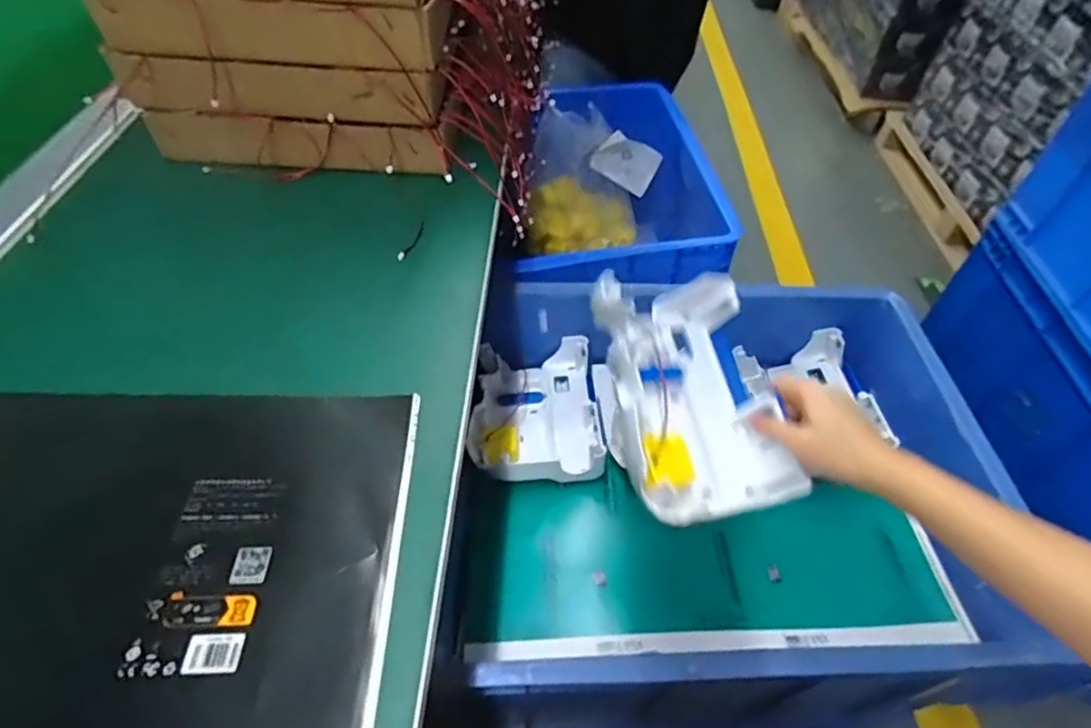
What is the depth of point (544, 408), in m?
0.664
